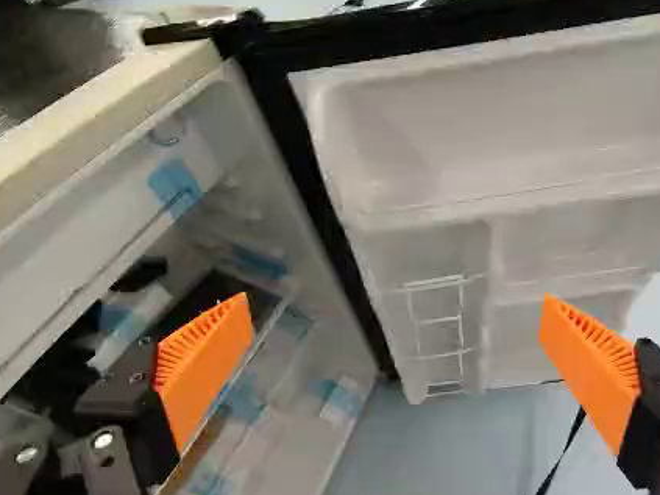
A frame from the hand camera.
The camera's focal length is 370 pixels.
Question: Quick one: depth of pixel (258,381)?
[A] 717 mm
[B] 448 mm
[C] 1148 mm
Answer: A

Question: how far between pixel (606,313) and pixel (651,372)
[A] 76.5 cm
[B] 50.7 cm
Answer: B

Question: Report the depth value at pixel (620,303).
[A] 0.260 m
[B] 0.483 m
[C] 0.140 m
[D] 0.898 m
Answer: B

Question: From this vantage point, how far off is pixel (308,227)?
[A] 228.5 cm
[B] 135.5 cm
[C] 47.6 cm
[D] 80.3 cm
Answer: C

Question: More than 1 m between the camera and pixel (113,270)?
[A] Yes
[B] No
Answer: B

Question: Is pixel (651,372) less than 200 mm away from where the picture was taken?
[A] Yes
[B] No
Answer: A

